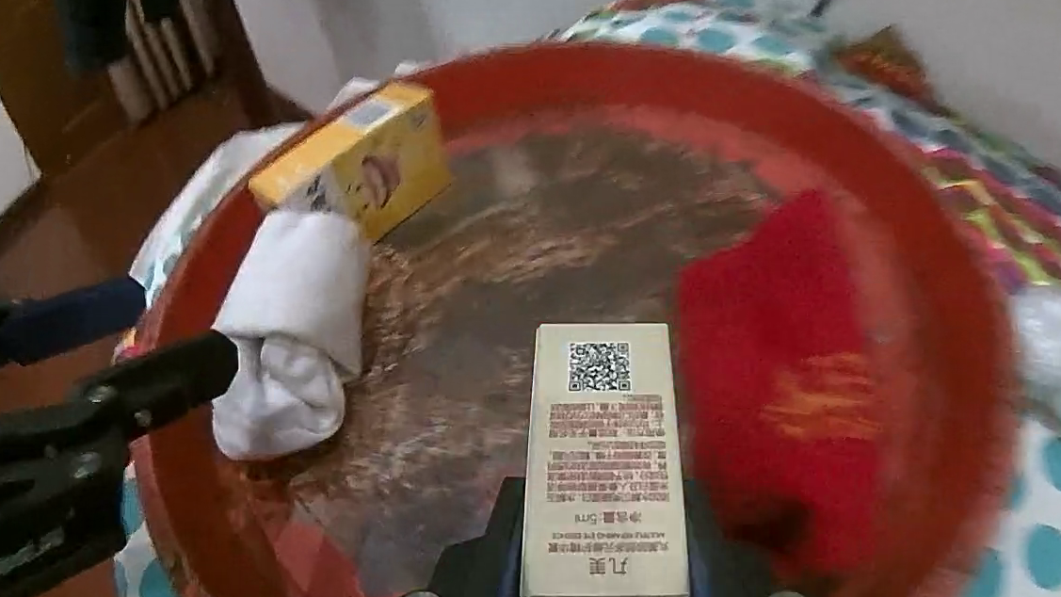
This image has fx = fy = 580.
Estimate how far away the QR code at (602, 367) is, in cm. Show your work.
Real size ≈ 1.3 cm
Opposite edges: (568, 367), (630, 367)
Size in the image = 630 − 568 = 62 px
Distance from the camera = focal length × real size ÷ size in the image = 580 × 1.3 ÷ 62 = 12.2 cm
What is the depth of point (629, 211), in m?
0.252
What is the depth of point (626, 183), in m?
0.266
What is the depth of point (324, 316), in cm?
17.5
